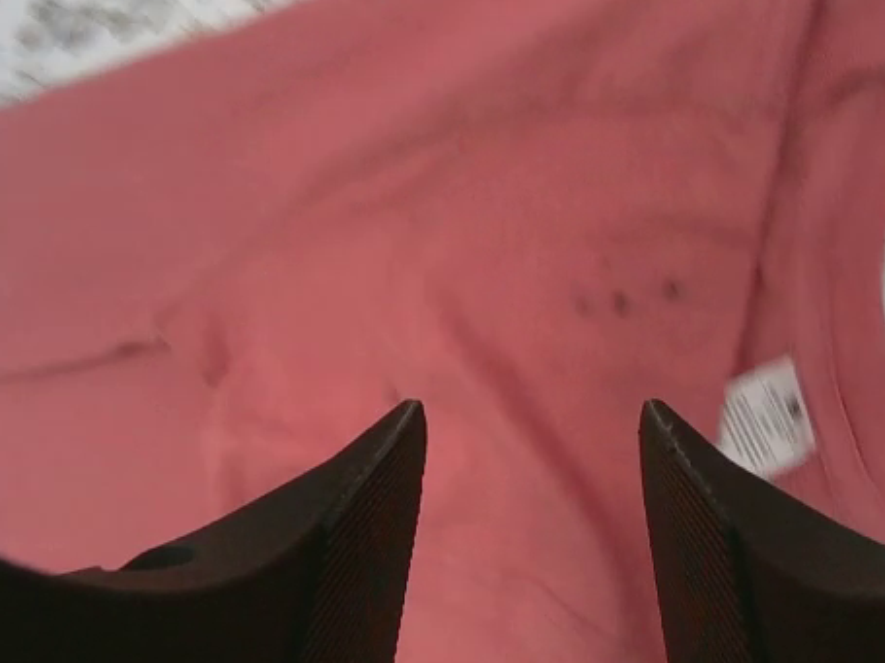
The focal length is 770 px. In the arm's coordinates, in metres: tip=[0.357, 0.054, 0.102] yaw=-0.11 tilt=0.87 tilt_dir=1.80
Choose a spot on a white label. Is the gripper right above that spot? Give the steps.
White label: at (763, 426)
Spot straight below the gripper: (638, 365)
Gap right in the image ≈ 0.036 m
Gap up in the image ≈ -0.016 m
Image right, in the arm's axes = (cos(yaw), sin(yaw)) = (cos(-0.11), sin(-0.11)) = (0.994, -0.110)
Image up, in the arm's axes = (-sin(yaw), cos(yaw)) = (0.110, 0.994)
Move = gap right × image right + gap up × image up = 0.036 × (0.994, -0.110) + (-0.016) × (0.110, 0.994) = (0.034, -0.020) m
Target = tip + move = (0.357, 0.054) + (0.034, -0.020) = (0.391, 0.034) m
Length of the move = √(0.034² + (-0.020)²) = 0.039 m
Lined up (within 0.02 m)? 0.039 ≥ 0.02, so no
